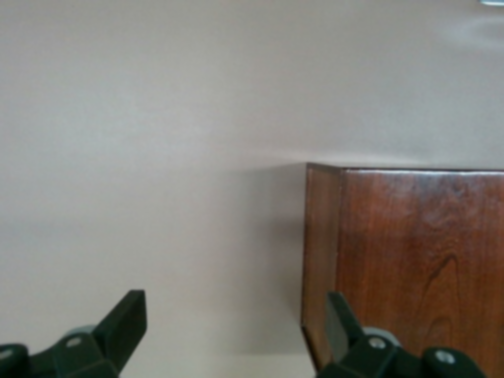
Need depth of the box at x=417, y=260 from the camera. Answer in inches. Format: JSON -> {"value_in": 15.9}
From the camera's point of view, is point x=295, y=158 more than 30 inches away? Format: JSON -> {"value": false}
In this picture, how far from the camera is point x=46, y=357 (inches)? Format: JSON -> {"value_in": 4.0}
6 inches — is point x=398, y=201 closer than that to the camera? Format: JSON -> {"value": false}
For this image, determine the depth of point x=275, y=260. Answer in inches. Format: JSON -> {"value_in": 24.3}
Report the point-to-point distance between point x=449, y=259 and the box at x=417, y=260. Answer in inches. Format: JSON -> {"value_in": 1.8}
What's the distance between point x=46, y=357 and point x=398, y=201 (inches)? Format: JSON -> {"value_in": 15.4}
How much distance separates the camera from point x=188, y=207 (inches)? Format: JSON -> {"value_in": 23.5}
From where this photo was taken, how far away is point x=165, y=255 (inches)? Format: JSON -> {"value_in": 23.9}
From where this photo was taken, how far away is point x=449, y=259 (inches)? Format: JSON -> {"value_in": 16.0}
